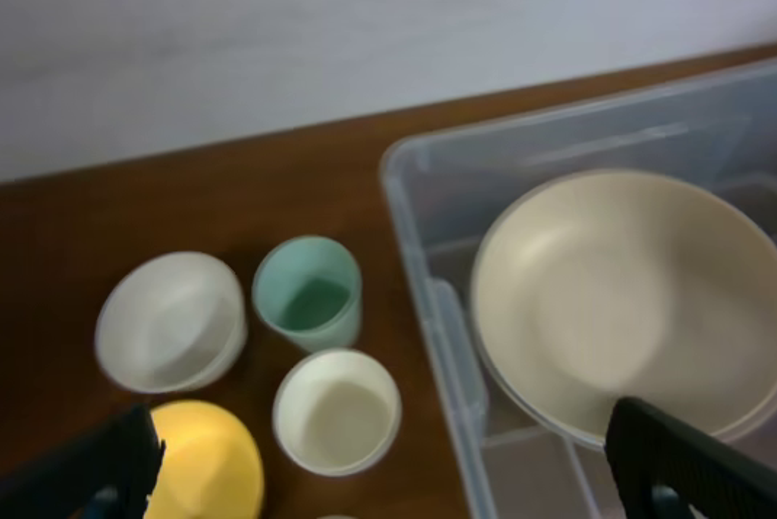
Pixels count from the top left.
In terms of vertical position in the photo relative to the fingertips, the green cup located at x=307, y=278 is further up.
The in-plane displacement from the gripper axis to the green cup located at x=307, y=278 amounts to 6.4 cm to the left and 10.8 cm down.
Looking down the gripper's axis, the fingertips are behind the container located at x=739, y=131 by 31.6 cm.
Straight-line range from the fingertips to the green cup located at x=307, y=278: 28.9 cm.
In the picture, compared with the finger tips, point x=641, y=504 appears lower.
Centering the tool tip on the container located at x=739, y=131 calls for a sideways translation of 28.6 cm to the right.
